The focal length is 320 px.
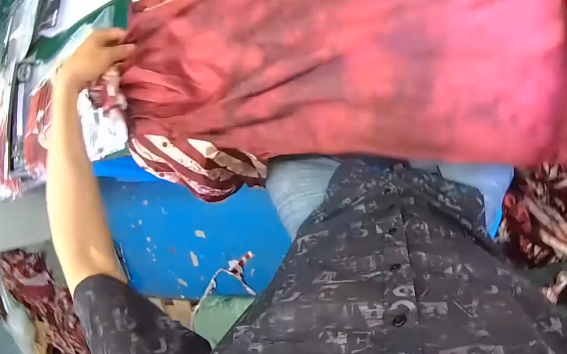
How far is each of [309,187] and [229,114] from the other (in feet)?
0.878

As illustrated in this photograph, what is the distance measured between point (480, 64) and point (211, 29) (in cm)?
32.3

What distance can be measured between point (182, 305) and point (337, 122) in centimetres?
130.4

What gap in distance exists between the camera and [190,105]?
428 mm

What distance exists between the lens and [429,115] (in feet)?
1.049

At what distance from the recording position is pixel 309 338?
0.772 ft

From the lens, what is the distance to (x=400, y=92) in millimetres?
310

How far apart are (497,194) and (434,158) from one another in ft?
0.777

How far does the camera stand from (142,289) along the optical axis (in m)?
1.667

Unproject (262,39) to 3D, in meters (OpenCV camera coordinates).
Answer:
(-0.029, -0.152, 0.340)

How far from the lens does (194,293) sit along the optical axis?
1496 millimetres

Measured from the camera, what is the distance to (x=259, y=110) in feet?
1.210

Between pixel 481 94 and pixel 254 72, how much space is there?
0.830ft

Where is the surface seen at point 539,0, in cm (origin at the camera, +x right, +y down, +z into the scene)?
(27.3, -19.4, 22.9)

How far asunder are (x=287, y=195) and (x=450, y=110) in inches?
14.67

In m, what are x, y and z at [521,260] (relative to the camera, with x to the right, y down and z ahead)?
(0.904, 0.376, 0.987)

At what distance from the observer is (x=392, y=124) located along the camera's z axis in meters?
0.339

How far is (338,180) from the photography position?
579mm
